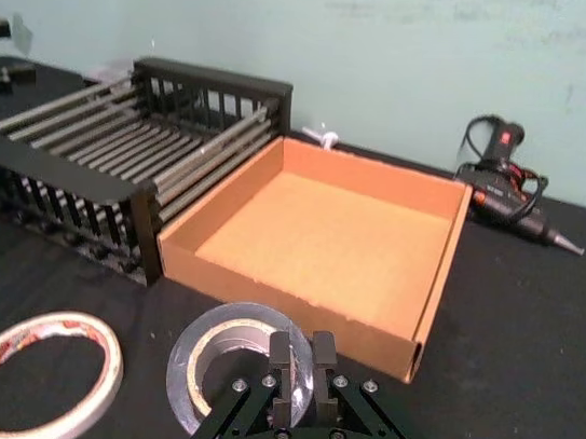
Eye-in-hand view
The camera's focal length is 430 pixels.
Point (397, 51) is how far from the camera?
462 mm
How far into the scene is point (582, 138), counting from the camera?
418 mm
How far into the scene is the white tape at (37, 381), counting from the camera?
260 mm
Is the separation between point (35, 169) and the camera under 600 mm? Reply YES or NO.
YES
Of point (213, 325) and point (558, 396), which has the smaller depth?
point (213, 325)
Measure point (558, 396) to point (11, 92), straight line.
501 mm
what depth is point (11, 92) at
389 mm
